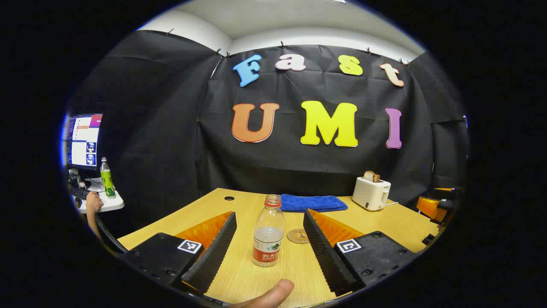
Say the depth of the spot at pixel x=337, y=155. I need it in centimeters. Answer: 66.9 centimeters or so.
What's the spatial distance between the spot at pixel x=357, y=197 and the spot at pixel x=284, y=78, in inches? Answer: Best guess: 35.5 inches.
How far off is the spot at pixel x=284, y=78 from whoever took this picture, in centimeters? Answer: Depth: 72.8 centimeters.
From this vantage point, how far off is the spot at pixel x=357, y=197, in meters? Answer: About 0.584 meters from the camera.
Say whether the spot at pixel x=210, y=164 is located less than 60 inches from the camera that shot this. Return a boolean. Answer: True
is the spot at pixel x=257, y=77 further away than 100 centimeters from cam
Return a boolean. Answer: False
